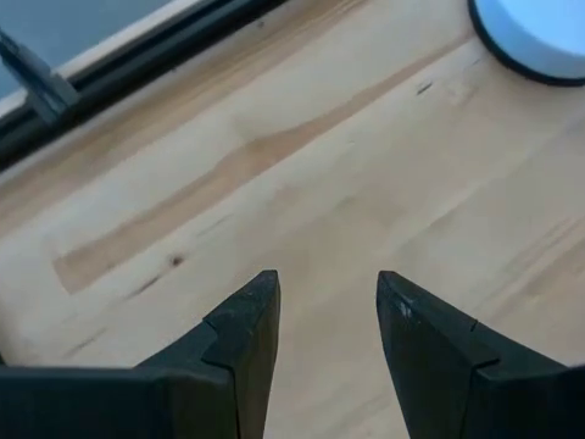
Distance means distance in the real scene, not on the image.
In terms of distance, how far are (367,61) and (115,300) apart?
22.7 cm

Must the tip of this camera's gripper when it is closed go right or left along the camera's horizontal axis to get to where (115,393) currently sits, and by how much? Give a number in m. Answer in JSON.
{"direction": "left", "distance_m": 0.027}

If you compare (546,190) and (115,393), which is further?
(546,190)

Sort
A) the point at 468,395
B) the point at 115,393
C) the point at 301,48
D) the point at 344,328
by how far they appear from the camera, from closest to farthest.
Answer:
1. the point at 115,393
2. the point at 468,395
3. the point at 344,328
4. the point at 301,48

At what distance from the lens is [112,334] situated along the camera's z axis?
0.774ft

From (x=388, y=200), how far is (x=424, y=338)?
184 millimetres

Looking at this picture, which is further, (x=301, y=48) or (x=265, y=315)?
(x=301, y=48)

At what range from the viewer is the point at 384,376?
232 mm

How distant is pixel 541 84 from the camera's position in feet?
0.880

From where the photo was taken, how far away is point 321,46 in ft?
0.895

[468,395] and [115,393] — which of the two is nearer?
[115,393]

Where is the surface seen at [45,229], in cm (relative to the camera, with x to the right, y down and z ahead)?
(-15.5, 0.7, 24.8)

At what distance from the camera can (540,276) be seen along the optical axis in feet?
0.799

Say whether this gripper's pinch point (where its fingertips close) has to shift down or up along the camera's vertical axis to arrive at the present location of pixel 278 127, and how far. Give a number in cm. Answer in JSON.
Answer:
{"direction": "up", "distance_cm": 8.1}

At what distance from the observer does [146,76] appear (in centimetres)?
26.3

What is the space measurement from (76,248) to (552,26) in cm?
32.8

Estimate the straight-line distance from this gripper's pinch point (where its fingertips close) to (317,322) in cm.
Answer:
13.5

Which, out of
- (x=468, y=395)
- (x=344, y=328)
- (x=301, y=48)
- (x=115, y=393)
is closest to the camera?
(x=115, y=393)

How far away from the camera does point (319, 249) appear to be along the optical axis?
0.808 ft

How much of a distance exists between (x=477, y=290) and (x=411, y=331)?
0.608 ft

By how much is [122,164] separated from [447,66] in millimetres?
229

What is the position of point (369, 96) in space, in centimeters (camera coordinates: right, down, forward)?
(5.2, -8.3, 26.6)

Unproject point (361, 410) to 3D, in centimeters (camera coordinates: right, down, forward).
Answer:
(4.0, 11.2, 22.8)

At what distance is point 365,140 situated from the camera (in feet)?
0.853

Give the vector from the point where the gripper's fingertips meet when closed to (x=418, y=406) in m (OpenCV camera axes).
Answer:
(0.014, 0.018, -0.030)

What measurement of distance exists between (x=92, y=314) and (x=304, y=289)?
129mm

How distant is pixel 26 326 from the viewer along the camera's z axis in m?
0.237
